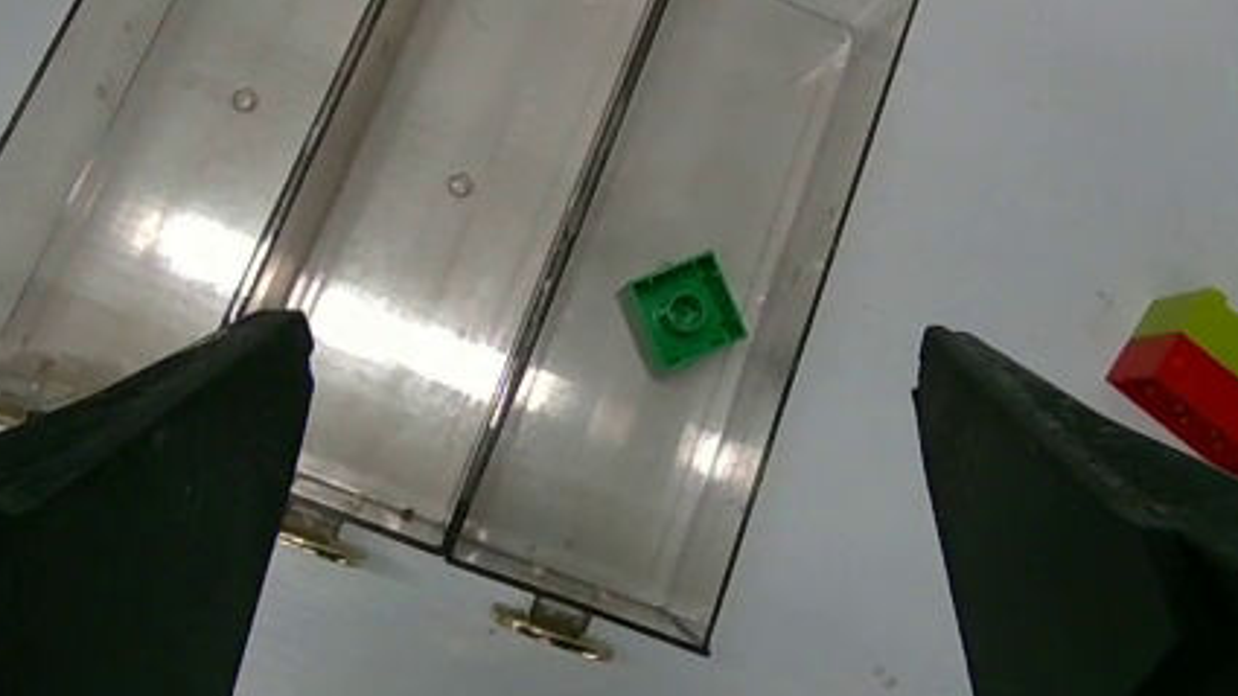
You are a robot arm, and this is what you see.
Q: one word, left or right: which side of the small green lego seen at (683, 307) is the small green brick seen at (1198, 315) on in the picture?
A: right
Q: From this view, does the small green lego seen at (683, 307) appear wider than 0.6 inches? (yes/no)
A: Yes
